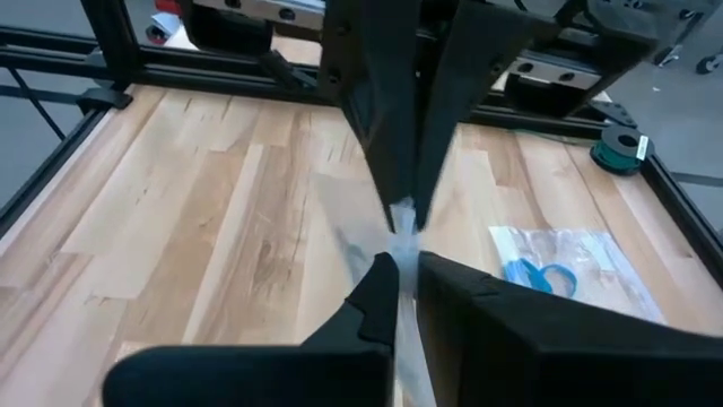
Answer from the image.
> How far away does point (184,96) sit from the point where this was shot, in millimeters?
489 mm
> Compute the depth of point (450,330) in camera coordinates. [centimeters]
6.9 cm
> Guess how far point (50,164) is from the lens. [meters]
0.383 m
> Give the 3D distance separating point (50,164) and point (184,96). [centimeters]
17.4 cm
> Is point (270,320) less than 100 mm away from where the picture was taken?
no
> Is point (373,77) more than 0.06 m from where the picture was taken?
yes
